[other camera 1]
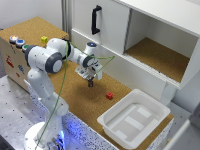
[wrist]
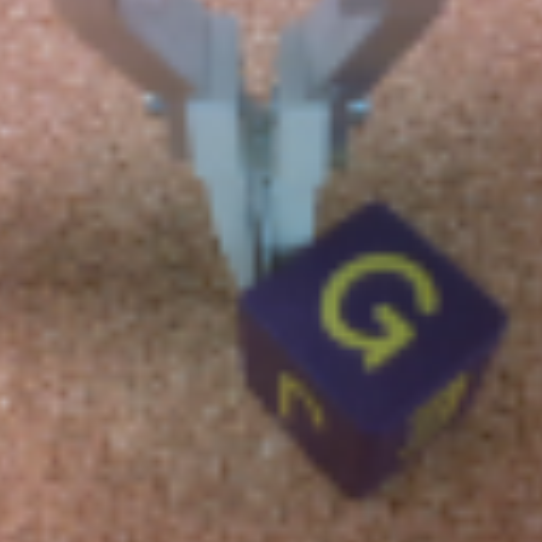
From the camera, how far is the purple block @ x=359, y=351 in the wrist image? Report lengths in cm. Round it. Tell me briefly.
14 cm or so.
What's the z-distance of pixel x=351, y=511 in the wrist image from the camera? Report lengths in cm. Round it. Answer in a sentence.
That's 17 cm.
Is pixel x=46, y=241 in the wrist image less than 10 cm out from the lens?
No.
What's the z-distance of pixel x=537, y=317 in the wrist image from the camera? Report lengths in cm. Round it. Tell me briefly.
Estimated at 19 cm.
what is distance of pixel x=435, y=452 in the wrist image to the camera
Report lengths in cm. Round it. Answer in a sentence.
It's 17 cm away.
